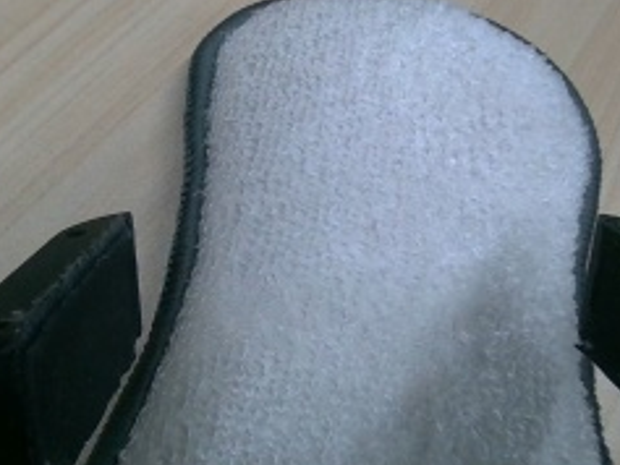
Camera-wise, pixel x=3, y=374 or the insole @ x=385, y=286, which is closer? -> pixel x=3, y=374
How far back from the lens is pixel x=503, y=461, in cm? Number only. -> 8.6
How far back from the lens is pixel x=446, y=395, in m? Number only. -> 0.089
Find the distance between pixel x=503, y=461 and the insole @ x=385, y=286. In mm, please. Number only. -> 32
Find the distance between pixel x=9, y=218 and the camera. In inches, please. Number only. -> 4.8
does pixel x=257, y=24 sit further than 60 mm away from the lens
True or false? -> True.
